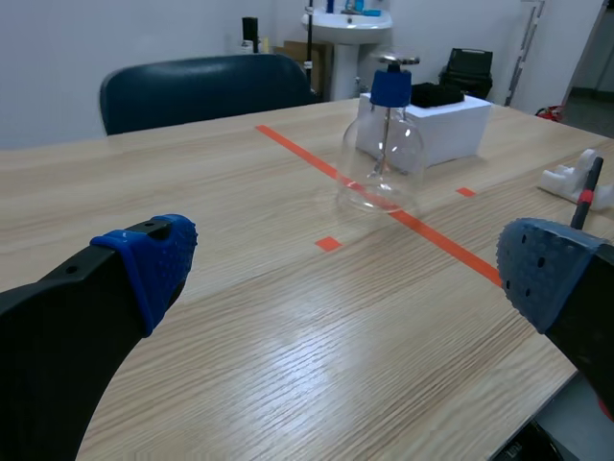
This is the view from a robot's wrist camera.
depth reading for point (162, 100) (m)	0.635
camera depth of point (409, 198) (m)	0.416
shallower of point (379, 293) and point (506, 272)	point (506, 272)
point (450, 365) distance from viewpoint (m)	0.257
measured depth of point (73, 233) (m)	0.355
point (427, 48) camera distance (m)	2.476
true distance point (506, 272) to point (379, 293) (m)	0.208
